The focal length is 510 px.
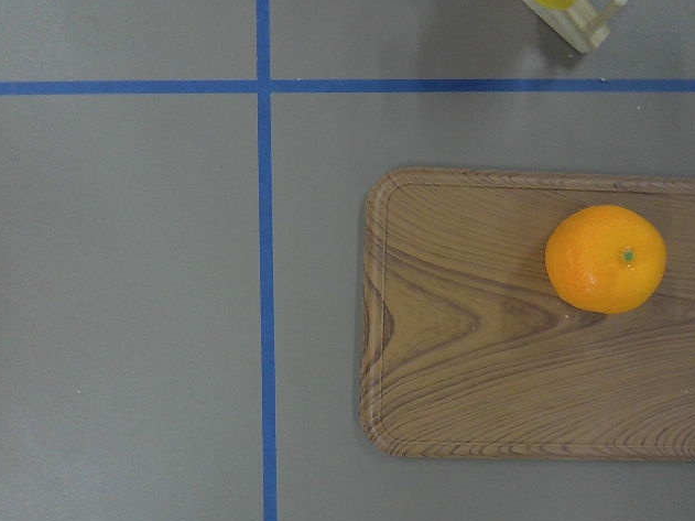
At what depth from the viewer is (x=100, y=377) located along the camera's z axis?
0.387m

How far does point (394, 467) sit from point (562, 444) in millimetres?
128

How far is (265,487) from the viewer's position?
1.282 ft

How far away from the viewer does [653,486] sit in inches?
15.88

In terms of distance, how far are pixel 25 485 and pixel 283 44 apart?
39.0cm

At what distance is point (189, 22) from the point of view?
393 millimetres

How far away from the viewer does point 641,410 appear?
1.274 feet

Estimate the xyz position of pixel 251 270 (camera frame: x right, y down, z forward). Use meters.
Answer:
(-0.074, 0.008, 0.392)

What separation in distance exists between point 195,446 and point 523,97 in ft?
1.220

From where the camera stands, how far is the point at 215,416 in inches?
15.36

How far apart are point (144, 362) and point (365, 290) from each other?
0.177 m

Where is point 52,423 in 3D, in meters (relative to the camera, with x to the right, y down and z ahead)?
(-0.224, 0.124, 0.385)

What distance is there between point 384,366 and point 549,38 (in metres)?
0.287

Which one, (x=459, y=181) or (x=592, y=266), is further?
(x=459, y=181)

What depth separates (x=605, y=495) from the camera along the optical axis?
0.402 meters

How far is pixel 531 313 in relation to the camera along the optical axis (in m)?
0.387

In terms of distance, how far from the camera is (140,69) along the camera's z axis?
1.282 feet

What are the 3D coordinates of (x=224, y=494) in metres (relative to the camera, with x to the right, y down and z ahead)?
(-0.094, 0.179, 0.389)

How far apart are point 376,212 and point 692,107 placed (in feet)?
0.885

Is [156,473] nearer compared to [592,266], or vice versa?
[592,266]
